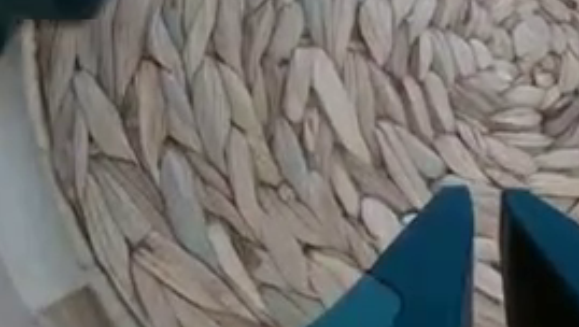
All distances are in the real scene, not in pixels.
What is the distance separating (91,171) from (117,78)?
3.2cm

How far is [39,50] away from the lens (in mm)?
252

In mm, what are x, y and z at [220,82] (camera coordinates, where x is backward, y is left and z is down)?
(-260, 24, -29)

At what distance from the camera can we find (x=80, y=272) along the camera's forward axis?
255 mm

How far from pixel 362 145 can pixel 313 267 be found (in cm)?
4.9

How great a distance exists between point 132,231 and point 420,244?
181 mm

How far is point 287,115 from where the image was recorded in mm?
265

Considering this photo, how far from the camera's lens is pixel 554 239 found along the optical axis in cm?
8.1

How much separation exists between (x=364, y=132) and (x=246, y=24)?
2.37 inches

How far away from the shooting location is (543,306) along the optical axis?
77mm

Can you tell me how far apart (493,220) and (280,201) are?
8.8 cm

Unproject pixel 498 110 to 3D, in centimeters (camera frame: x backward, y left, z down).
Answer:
(-28.4, -8.8, -2.2)

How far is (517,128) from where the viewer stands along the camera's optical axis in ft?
0.939

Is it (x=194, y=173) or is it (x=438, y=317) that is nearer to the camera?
(x=438, y=317)

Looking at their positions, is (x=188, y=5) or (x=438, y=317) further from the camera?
(x=188, y=5)

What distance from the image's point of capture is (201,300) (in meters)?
0.252

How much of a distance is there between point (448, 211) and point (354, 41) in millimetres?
190

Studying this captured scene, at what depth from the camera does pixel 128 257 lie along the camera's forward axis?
0.250 meters

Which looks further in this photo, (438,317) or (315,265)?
(315,265)

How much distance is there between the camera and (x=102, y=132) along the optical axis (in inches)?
9.85

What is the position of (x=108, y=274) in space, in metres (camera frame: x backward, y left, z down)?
(-0.249, 0.058, 0.036)
